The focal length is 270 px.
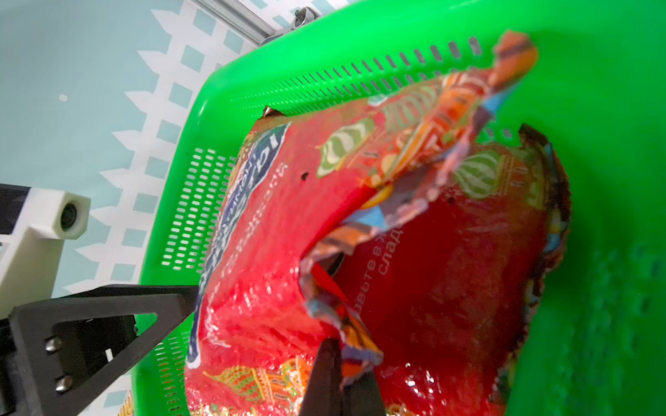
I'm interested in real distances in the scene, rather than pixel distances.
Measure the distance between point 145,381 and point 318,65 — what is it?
0.851 ft

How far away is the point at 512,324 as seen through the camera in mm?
106

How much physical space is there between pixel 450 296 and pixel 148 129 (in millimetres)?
513

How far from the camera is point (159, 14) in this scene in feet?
1.39

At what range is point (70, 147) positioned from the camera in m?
0.41

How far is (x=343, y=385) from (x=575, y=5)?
0.366 ft

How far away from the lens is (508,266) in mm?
109

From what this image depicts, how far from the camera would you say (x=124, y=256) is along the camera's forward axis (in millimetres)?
486

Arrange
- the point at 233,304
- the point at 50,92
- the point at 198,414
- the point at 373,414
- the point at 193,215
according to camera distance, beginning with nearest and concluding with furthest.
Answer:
1. the point at 373,414
2. the point at 233,304
3. the point at 198,414
4. the point at 193,215
5. the point at 50,92

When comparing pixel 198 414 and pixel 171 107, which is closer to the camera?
pixel 198 414

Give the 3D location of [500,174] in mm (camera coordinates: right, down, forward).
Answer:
(72, -14, 115)

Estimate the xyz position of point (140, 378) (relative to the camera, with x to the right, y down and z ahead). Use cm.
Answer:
(-15.5, 12.9, 22.8)

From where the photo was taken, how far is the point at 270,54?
19.0cm

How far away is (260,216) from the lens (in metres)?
0.12

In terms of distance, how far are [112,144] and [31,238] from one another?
299 mm

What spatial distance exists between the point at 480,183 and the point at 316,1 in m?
0.35

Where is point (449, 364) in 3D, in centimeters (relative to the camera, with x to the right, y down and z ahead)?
(4.7, 5.9, 10.9)

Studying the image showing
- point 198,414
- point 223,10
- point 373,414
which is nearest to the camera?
point 373,414

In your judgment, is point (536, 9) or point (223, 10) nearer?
point (536, 9)

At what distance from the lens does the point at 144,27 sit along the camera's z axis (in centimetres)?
41.9

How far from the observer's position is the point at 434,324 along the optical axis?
4.49 inches

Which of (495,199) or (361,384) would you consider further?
(495,199)

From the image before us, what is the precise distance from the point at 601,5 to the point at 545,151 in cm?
5.5
